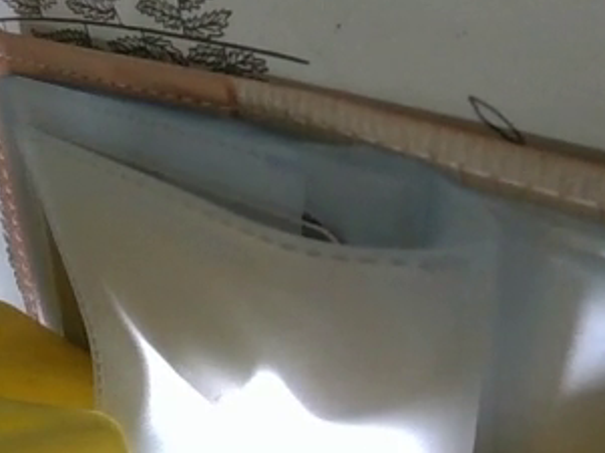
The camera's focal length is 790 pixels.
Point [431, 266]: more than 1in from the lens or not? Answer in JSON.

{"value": true}

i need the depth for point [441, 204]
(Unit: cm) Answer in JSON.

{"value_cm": 7.2}

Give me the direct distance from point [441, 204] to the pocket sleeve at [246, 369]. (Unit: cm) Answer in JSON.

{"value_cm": 3.7}

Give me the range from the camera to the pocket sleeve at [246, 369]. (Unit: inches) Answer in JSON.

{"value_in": 3.8}

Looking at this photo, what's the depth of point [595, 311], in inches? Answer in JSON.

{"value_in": 2.6}

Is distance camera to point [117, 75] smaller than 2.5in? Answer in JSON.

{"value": false}

